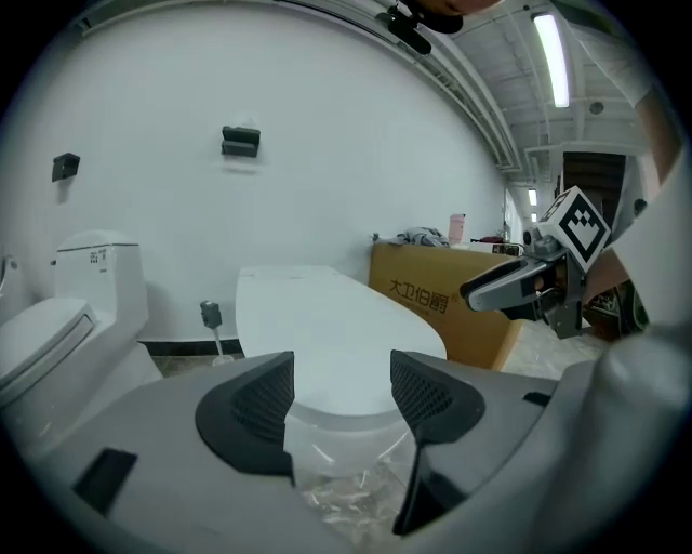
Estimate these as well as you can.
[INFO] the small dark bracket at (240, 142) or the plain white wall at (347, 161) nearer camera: The small dark bracket
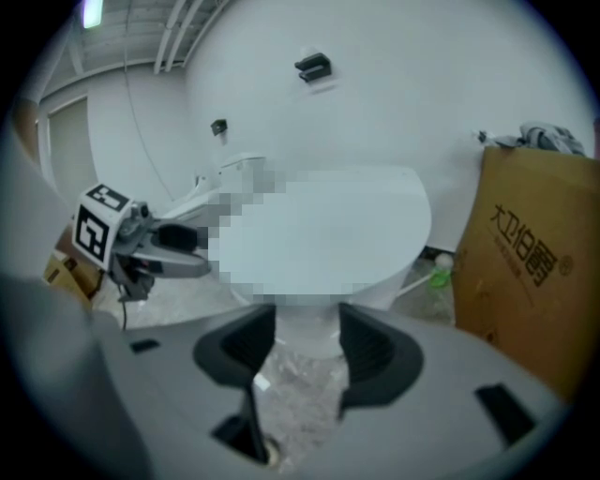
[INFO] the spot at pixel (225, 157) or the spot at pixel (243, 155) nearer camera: The spot at pixel (243, 155)
